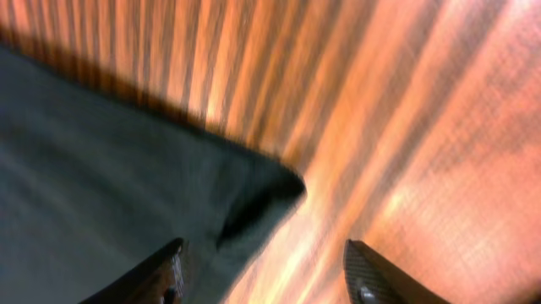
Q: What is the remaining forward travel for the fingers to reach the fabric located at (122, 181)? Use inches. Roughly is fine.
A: 1
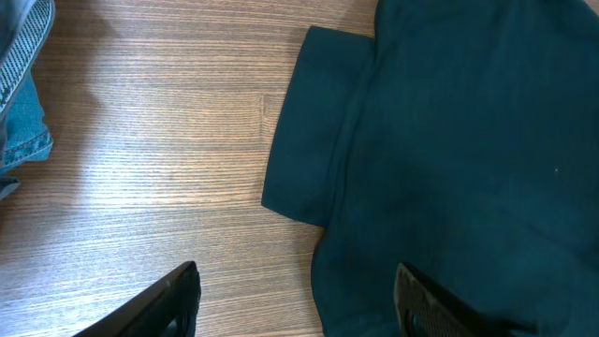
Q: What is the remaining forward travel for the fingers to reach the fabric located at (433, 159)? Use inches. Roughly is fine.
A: 9
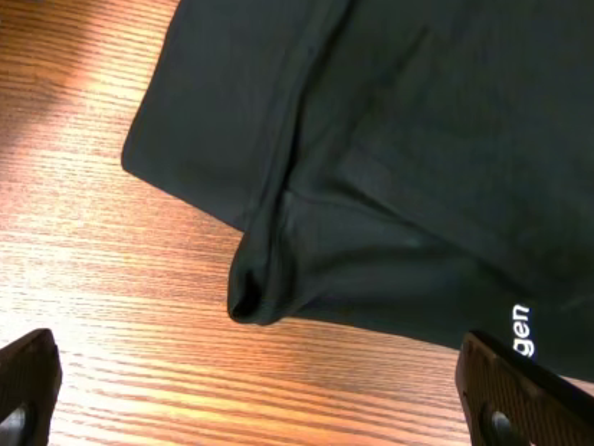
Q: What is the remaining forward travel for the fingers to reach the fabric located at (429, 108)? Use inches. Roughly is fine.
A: 6
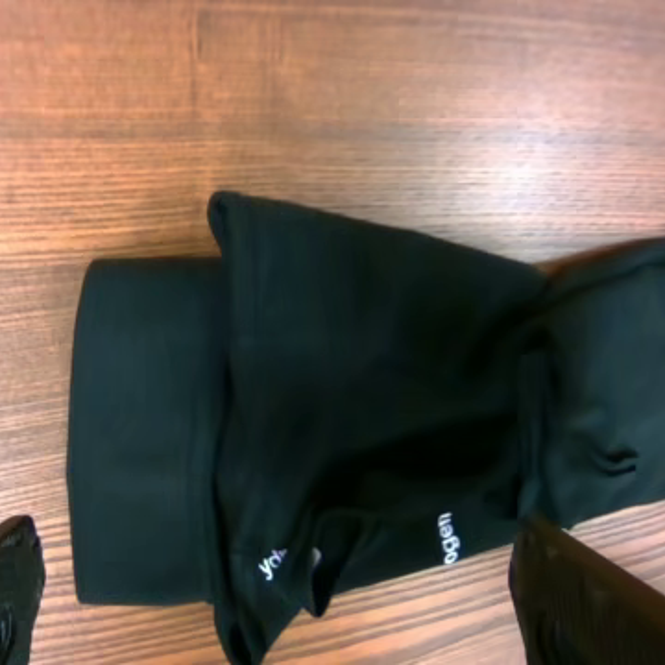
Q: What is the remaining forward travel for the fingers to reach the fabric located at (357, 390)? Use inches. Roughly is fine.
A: 7
